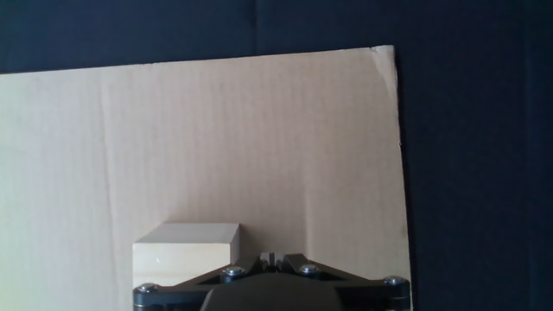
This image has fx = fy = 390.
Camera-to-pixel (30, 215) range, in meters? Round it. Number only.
0.30
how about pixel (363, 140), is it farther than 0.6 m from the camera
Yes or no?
no
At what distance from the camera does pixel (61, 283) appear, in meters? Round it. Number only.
0.30
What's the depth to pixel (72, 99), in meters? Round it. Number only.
0.30
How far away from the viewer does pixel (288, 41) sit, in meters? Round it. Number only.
0.30
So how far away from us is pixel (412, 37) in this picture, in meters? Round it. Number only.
0.30
